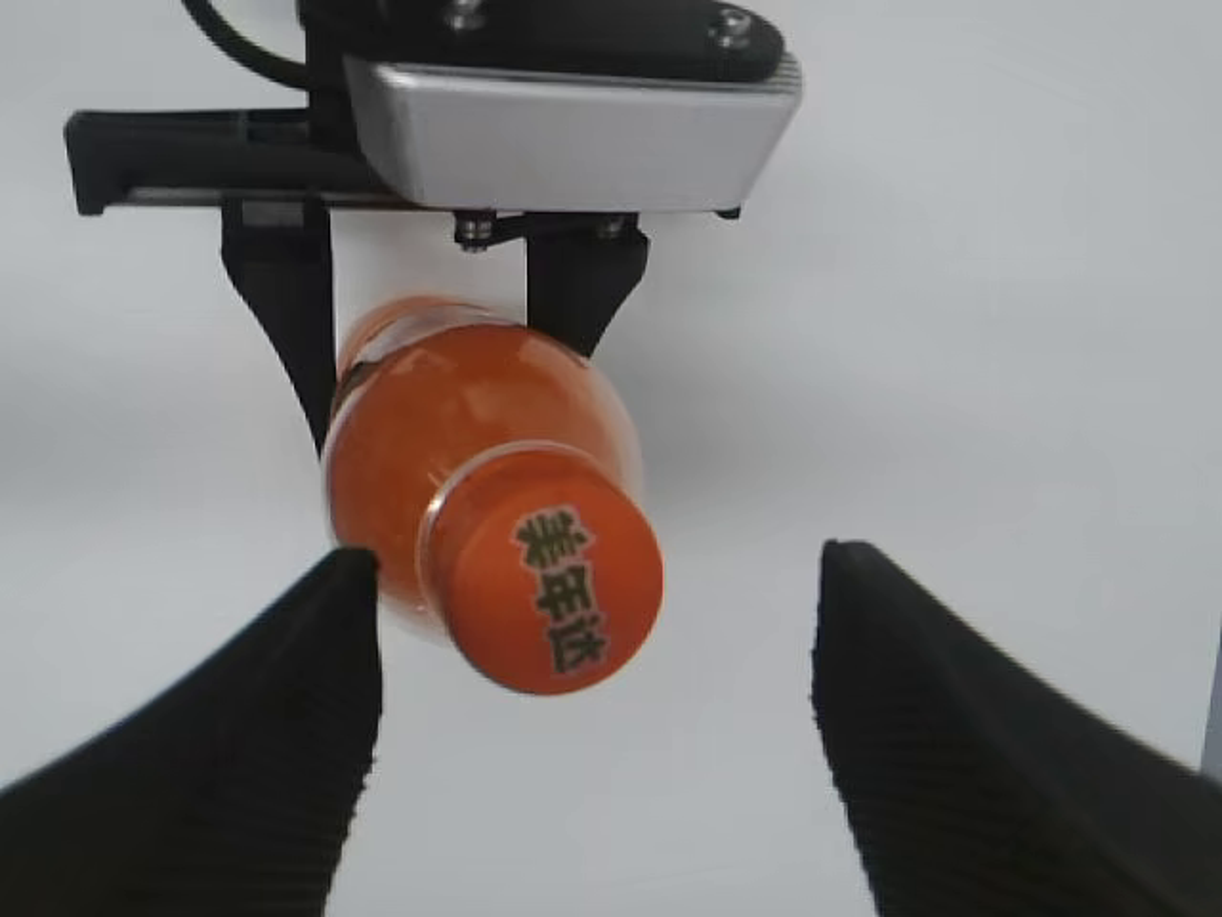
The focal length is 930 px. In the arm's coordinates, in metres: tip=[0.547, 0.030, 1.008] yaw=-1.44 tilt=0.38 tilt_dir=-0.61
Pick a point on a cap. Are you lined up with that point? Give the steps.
Cap: pixel (558, 595)
Where the gripper would land: (606, 620)
Offset right in the picture ≈ -0.007 m
Offset up in the picture ≈ 0.005 m
Picture right, in the arm's axes = (cos(yaw), sin(yaw)) = (cos(-1.44), sin(-1.44)) = (0.130, -0.991)
Picture up, in the arm's axes = (-sin(yaw), cos(yaw)) = (0.991, 0.130)
Move = offset right · picture right + offset up · picture up = -0.007 · (0.130, -0.991) + 0.005 · (0.991, 0.130) = (0.004, 0.008) m
Target = tip + move = (0.547, 0.030) + (0.004, 0.008) = (0.551, 0.038) m
Distance to move = √(0.004² + 0.008²) = 0.009 m
Lined up (within 0.02 m)? 0.009 < 0.02, so yes
